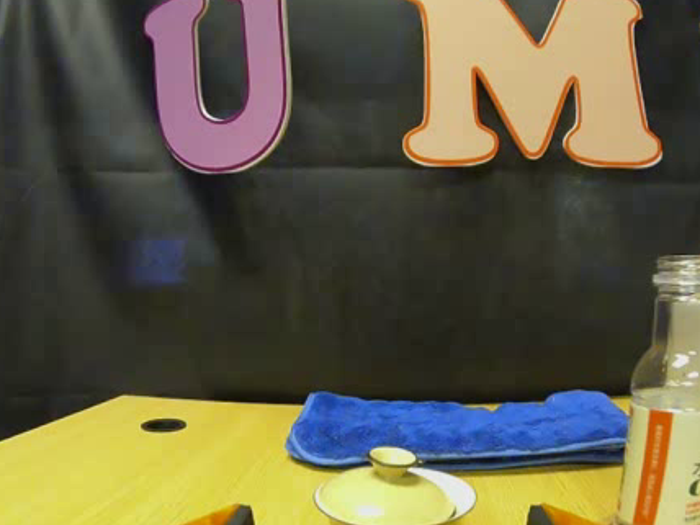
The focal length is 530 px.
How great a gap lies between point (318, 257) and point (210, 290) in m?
0.151

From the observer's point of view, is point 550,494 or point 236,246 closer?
point 550,494

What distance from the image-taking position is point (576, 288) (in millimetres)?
602

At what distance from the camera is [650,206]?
23.07 inches

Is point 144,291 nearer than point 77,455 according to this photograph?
No

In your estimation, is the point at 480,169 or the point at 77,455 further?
the point at 480,169

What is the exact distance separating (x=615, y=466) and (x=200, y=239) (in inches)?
22.05

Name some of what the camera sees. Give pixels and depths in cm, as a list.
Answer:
- lidded cream ceramic teacup (394, 512): 22.7 cm

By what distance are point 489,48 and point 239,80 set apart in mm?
319

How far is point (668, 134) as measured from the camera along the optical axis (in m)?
0.581

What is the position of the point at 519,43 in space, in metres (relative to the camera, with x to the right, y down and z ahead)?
(0.210, -0.324, 0.594)

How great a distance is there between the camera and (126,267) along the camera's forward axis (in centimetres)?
67.3

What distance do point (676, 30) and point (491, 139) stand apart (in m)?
0.366

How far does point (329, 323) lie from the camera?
2.118 feet

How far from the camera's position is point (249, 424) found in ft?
1.881

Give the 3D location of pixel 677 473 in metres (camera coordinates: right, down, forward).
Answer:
(0.169, 0.124, 0.212)

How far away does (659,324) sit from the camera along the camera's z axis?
247 mm

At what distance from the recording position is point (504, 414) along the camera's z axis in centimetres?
49.1
